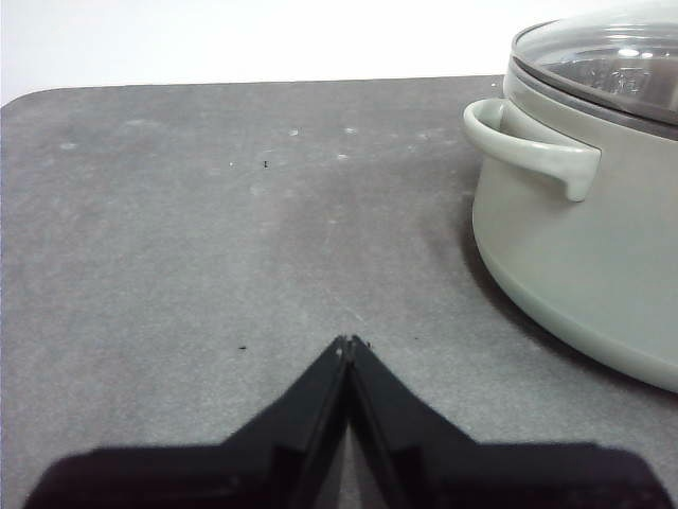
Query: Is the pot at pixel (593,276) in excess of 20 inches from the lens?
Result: No
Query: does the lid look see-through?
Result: yes, it looks like glass
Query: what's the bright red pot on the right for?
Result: the pot on the right isn't red, it's a pale greenish-grey, and it looks like it's for cooking.
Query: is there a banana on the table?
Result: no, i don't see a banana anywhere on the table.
